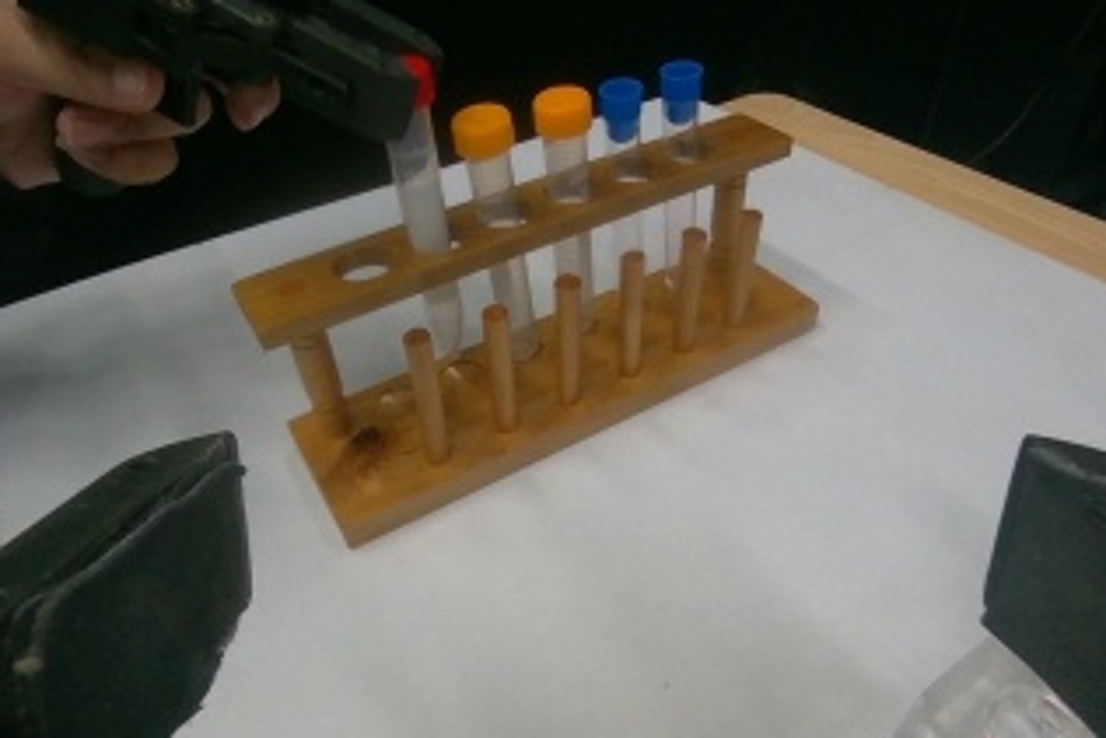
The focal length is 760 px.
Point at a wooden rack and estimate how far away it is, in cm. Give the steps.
Location: (411, 442)
Endpoints: (309, 409), (759, 224)
Size in the image = sqrt((759 - 309)^2 + (409 - 224)^2) = 487 px
True size: about 19.7 cm
Distance from the camera = focal length * true size / size in the image = 760 * 19.7 / 487 = 30.7 cm
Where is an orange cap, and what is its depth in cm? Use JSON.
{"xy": [484, 120], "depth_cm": 26.4}
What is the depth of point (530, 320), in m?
0.331
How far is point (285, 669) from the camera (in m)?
0.253
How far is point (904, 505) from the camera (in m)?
0.288
